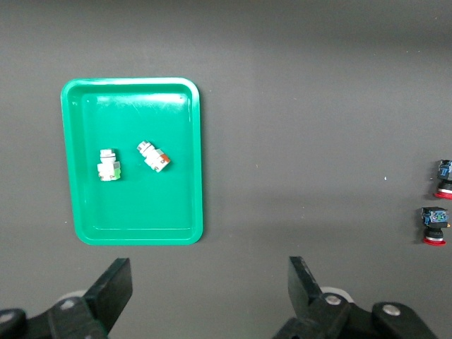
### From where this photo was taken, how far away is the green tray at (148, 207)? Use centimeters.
Around 58 centimeters.

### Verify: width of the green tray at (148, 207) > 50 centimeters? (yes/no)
No.

